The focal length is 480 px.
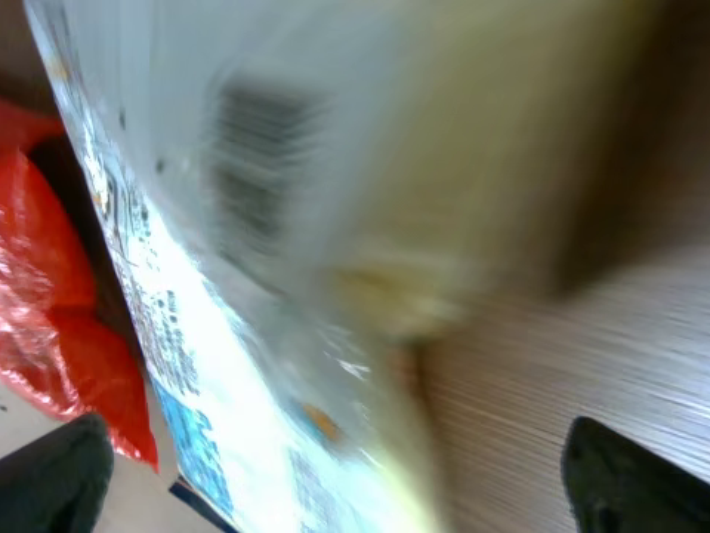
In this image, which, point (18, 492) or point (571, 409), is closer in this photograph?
point (18, 492)

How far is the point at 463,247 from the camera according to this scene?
4.56 inches

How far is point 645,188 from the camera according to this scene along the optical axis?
0.093 meters

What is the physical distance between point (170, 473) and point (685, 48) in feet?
0.887

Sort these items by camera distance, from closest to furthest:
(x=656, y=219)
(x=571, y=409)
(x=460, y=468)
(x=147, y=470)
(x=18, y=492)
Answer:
(x=18, y=492) → (x=656, y=219) → (x=571, y=409) → (x=460, y=468) → (x=147, y=470)

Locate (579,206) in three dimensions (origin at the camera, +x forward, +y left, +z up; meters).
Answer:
(0.100, -0.046, 0.012)

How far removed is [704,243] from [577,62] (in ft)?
0.137

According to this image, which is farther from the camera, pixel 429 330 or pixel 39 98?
pixel 39 98

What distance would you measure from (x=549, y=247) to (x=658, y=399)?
0.142 feet

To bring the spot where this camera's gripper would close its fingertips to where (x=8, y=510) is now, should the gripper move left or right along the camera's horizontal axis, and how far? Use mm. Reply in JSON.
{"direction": "left", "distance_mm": 44}

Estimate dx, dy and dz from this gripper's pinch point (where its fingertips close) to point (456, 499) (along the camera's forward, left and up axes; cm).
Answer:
(6.2, -3.7, -4.1)

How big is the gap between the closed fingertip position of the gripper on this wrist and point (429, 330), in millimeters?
47

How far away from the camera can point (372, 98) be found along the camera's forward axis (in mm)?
108

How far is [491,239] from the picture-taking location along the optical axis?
4.40 inches

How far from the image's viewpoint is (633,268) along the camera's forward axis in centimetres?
10.1

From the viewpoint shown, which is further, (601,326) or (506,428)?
(506,428)

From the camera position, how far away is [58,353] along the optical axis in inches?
6.39

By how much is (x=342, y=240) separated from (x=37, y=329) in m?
0.113

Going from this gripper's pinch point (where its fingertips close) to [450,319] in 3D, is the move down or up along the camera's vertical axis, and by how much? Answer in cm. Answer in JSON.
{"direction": "up", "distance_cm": 2.1}

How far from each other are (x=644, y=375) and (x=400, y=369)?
6.1 cm

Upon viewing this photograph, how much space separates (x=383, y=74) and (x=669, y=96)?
54mm

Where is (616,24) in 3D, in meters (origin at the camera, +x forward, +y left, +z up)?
(0.084, -0.045, 0.042)

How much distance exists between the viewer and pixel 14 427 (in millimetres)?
347

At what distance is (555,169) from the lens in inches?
3.89

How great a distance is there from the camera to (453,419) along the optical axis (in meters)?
0.142

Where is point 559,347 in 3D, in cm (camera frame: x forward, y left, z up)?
(11.6, -4.9, -1.9)

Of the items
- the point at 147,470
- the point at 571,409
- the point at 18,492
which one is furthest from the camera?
the point at 147,470
